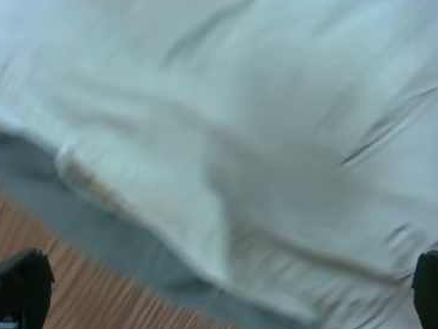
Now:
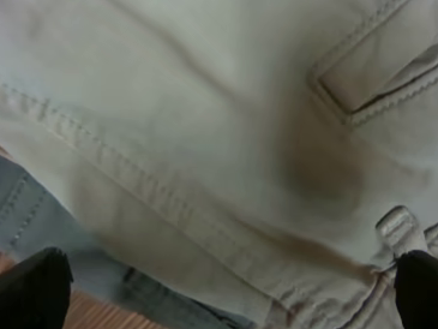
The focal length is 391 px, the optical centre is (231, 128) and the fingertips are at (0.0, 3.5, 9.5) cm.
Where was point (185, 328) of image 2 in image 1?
out of view
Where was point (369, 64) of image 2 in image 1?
[344, 123]
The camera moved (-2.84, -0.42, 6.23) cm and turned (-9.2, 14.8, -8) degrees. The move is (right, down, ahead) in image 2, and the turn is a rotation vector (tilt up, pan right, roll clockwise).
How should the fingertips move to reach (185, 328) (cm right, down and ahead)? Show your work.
In image 1: out of view, so can't triangulate
Depth by eye ≈ 14.5 cm
Right of the camera = (x - centre x) * depth / focal length = (185 - 231) * 14.5 / 391 = -1.7 cm
Down from the camera = (y - centre y) * depth / focal length = (328 - 128) * 14.5 / 391 = 7.4 cm
Offset = (right, down, depth) - fingertips = (-1.7, 7.4, 14.5) - (0.0, 3.5, 9.5) = (-1.7, 3.9, 5.0) cm
Between the fingers? no
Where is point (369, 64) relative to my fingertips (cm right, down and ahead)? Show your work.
In image 1: (344, 123)
Lens distortion: small
Without the rotation = (344, 123) rotated by (9.2, -14.8, 8) degrees = (245, 69)
Parallax in x = 245 - 369 = -124 px
Pixels from centre = 245 - 231 = 14 px
Depth = (focal length * move right - pixels from centre * move ahead) / parallax = (391 * (-2.84) - 14 * 6.23) / (-124) = (-1110.44 - 87.22) / (-124) = -1197.66 / (-124) = 9.7 cm
Right of the camera = (x - centre x) * depth / focal length = (369 - 231) * 9.7 / 391 = 3.4 cm
Down from the camera = (y - centre y) * depth / focal length = (64 - 128) * 9.7 / 391 = -1.6 cm
Offset = (right, down, depth) - fingertips = (3.4, -1.6, 9.7) - (0.0, 3.5, 9.5) = (3.4, -5.1, 0.2) cm
Between the fingers? no
